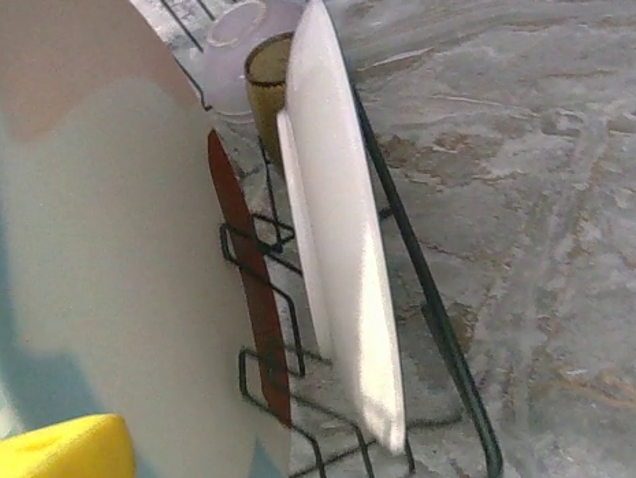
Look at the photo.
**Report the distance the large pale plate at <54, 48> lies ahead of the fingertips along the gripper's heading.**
Approximately 12.6 centimetres.

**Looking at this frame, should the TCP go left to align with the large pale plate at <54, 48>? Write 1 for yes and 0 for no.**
1

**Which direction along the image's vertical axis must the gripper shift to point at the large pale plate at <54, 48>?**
Nudge it up.

